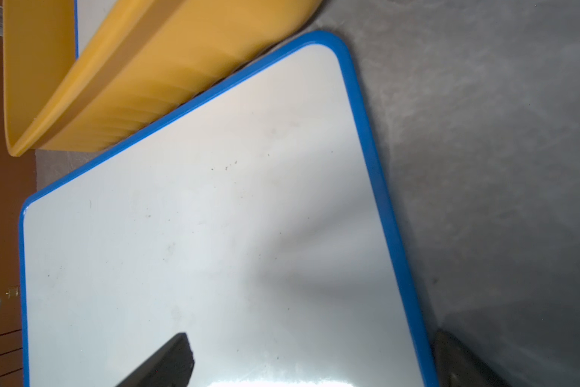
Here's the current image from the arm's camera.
Prompt: Tell me the sideways distance I'd have to cover to line up with the whiteboard seen at (221, 232). Use mm. Return JSON. Positive means right.
Response: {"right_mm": -53}

Prompt: How much lateral travel brings the tool tip in line with the yellow storage box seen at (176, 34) in mm? Return JSON. Use signs: + is right.
Response: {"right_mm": -60}

Prompt: How far ahead, along the approach direction, is the yellow storage box from the gripper fingers in mm? Return JSON.
Response: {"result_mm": 64}

